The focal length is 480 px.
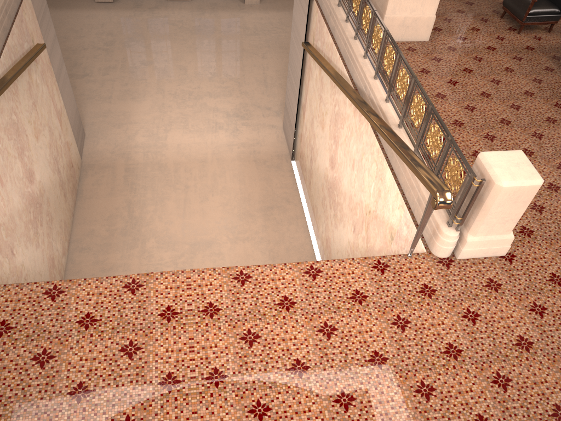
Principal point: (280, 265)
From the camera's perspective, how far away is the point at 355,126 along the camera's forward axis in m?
5.65

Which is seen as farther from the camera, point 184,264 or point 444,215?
point 184,264

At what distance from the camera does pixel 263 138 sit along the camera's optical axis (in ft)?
32.0

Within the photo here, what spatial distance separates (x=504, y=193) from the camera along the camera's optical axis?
11.6 ft

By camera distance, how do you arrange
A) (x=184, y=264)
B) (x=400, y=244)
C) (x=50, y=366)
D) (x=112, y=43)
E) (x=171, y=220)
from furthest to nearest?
1. (x=112, y=43)
2. (x=171, y=220)
3. (x=184, y=264)
4. (x=400, y=244)
5. (x=50, y=366)

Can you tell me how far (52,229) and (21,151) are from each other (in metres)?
1.34

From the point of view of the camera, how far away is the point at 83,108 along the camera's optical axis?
995cm

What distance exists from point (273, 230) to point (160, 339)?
196 inches

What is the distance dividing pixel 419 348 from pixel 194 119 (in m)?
7.93

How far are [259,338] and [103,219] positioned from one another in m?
5.56

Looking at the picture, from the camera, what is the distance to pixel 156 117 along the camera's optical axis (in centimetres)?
994

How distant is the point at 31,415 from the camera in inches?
118

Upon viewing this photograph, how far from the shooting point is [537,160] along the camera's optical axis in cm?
500

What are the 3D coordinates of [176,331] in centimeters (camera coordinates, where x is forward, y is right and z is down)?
(343, -74, 47)

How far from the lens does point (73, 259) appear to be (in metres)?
7.50

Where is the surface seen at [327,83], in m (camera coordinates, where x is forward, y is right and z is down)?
(6.68, 0.66, -2.53)

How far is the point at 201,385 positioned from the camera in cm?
320

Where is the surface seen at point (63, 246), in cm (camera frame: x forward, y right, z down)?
(737, -331, -29)

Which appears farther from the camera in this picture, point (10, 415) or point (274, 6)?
point (274, 6)

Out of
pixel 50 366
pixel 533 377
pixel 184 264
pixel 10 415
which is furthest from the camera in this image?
pixel 184 264

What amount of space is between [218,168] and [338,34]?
365 centimetres

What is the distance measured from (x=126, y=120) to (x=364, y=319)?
314 inches

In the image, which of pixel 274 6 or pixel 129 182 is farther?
pixel 274 6
